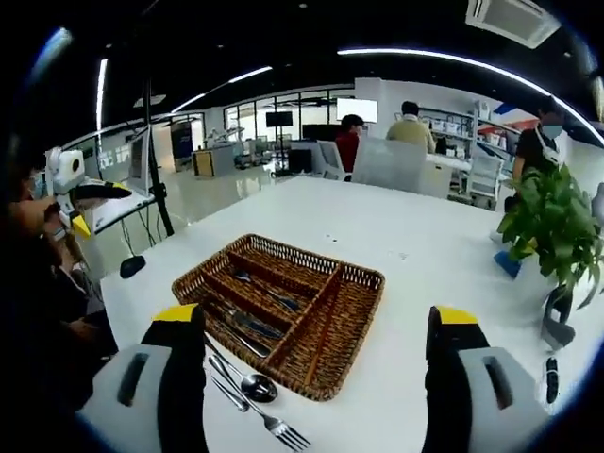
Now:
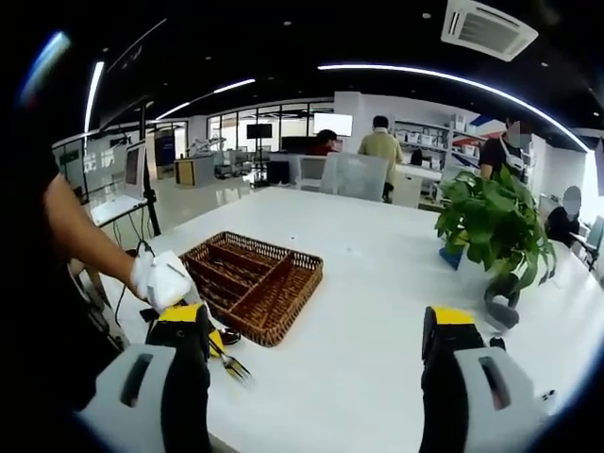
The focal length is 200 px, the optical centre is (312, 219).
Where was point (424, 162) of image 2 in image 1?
[448, 151]
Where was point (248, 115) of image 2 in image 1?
[266, 104]
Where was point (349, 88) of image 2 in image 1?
[370, 74]
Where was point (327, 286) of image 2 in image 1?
[386, 307]
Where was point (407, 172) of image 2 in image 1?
[436, 161]
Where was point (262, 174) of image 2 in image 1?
[284, 163]
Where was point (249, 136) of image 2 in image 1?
[269, 124]
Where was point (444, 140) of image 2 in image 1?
[468, 128]
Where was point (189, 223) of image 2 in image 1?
[205, 221]
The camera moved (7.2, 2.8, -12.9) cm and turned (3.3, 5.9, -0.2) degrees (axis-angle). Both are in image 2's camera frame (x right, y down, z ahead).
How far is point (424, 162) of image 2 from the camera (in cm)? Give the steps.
Match in image 1: (448, 151)
Lens distortion: too large to triangulate
Estimated depth ≈ 441.1 cm
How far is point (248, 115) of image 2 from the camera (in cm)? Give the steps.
Match in image 1: (266, 104)
Lens distortion: too large to triangulate
Estimated depth ≈ 558.6 cm
